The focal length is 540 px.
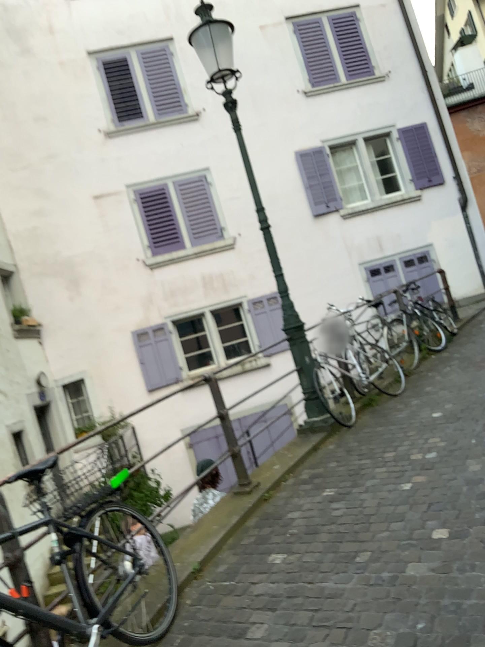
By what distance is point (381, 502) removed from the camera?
3320 mm

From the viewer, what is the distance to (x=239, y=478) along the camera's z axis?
13.9 ft

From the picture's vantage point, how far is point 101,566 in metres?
2.57

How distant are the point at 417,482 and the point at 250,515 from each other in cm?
113

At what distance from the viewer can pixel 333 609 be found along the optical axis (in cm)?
244

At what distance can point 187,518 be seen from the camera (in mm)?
3916

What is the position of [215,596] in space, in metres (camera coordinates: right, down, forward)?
(-0.15, 1.44, 2.84)

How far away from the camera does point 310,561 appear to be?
2.89 m

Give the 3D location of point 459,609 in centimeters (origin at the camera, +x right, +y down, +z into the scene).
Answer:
(88, 117, 221)

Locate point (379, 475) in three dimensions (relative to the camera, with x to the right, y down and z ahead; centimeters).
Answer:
(94, 107, 377)

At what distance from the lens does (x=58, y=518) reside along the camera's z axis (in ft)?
8.14

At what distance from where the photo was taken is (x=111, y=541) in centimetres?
269

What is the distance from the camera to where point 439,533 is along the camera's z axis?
9.17 feet

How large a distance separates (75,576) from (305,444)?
2.89 meters
